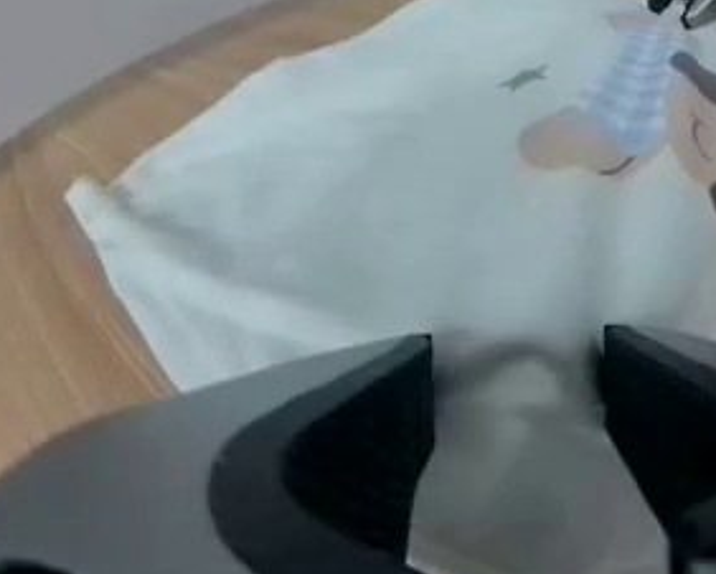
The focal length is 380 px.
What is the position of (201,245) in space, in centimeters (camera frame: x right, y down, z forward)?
(-6.8, -1.5, 17.5)

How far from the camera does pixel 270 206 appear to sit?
181 millimetres

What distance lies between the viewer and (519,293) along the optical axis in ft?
0.43

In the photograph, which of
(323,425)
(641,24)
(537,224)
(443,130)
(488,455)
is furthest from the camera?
(641,24)

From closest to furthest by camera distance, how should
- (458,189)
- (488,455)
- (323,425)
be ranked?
(323,425) < (488,455) < (458,189)

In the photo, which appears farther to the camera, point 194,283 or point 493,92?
point 493,92

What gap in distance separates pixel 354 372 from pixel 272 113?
19.5 centimetres

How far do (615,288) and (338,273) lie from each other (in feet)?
0.33

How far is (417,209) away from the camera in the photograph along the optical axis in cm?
16.2

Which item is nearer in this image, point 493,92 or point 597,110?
point 597,110

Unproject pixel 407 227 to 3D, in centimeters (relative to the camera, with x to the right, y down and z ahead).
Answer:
(1.9, -2.4, 15.7)

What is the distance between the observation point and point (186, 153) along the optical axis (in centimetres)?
22.6

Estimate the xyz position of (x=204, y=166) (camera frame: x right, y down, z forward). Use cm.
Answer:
(-8.7, -6.0, 21.4)

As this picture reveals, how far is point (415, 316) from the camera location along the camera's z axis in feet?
0.44

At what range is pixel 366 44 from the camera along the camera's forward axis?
275 millimetres

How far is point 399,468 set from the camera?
0.10 meters

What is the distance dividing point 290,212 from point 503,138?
0.354 feet

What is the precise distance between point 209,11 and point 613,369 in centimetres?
49.3

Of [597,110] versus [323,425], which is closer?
[323,425]

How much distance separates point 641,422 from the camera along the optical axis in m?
0.08

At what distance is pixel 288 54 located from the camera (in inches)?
11.88

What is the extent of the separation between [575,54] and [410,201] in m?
0.17

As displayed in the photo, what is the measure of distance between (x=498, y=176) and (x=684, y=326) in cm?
10.0
